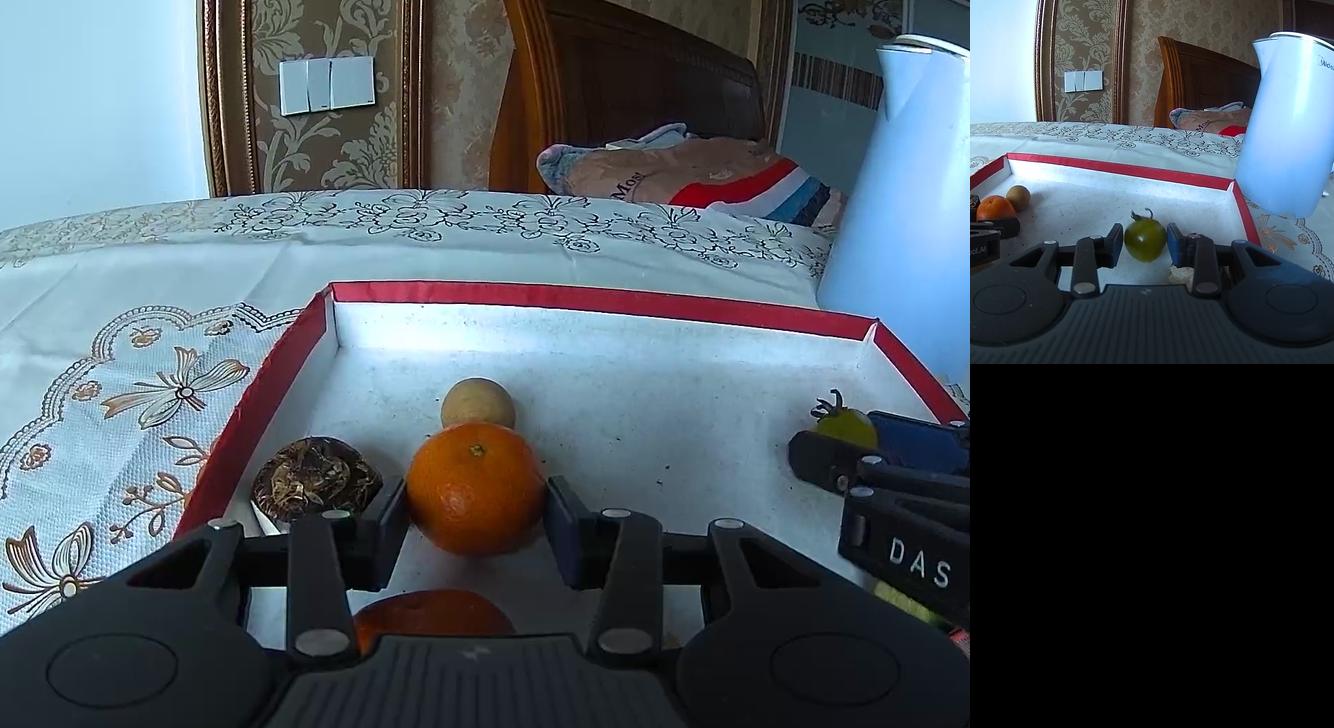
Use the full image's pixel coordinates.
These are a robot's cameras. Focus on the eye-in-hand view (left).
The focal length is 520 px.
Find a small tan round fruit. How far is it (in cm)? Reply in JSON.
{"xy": [479, 402], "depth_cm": 18.6}
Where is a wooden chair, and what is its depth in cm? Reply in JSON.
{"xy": [617, 93], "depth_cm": 115.8}
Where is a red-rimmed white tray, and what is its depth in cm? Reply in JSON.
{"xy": [590, 301], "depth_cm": 24.1}
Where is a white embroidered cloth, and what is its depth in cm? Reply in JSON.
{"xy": [101, 334], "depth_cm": 25.6}
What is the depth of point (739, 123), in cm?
182.4
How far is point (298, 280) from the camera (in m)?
0.315
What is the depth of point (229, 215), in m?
0.430
